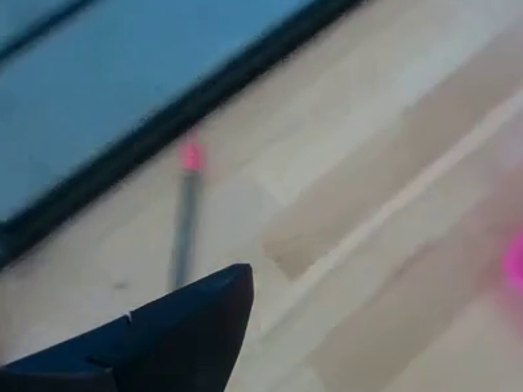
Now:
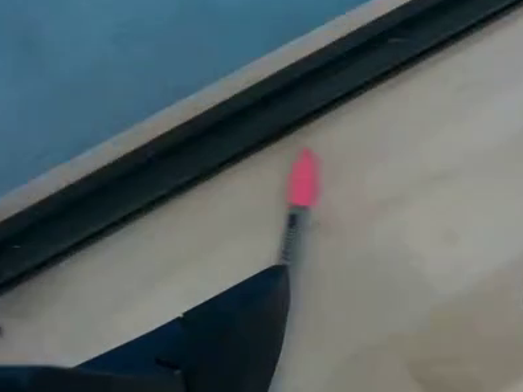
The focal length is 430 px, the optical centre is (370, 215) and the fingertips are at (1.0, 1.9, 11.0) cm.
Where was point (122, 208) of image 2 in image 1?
[83, 194]
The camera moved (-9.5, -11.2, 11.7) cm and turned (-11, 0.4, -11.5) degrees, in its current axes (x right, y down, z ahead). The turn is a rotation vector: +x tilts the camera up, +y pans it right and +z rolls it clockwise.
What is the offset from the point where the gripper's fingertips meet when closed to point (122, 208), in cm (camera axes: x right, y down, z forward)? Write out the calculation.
In image 1: (83, 194)
Lens distortion: small
Corrected for the turn = (83, 194) rotated by (11, -0.4, 11.5) degrees = (85, 49)
Disparity in y = 49 - 208 = -159 px
Pixels from centre = 49 - 215 = -166 px
Depth = (focal length × move down - pixels from centre × move ahead) / disparity = (430 × (-11.2) - (-166) × 11.7) / (-159) = (-4816 - (-1942.2)) / (-159) = -2873.8 / (-159) = 18.1 cm
Right of the camera = (x - centre x) × depth / focal length = (122 - 370) × 18.1 / 430 = -10.4 cm
Down from the camera = (y - centre y) × depth / focal length = (208 - 215) × 18.1 / 430 = -0.3 cm
From the fingertips = (right, down, depth) - fingertips = (-10.4, -0.3, 18.1) - (1.0, 1.9, 11.0) = (-11.4, -2.2, 7.1) cm
Between the fingers? no
